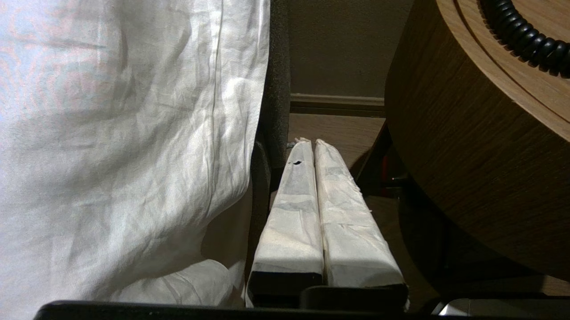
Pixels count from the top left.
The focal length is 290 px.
Please report the distance between the lens and the white bed sheet at pixel [125, 134]. [meters] Roughly is fine. Number only.
=> 0.15
In terms of depth, which comes first from the camera: the point at [384, 198] or the point at [25, 45]?
=> point at [25, 45]
Distance, the white bed sheet at pixel [125, 134] to the point at [207, 189]? [meters] Roughly is fine. Number only.
=> 0.06
Tell me the distance from the camera to the point at [27, 102]. [meters] Roughly is fine. Number only.
=> 0.12
Which has more distance from the camera: the point at [325, 50] or the point at [160, 36]?
=> point at [325, 50]
I'd like the distance from the camera to the point at [207, 189]. [meters] Roughly is fine. Number only.
=> 0.18
Report the depth value at the point at [181, 208]. [meters] Roughly is fine. Number only.
=> 0.17
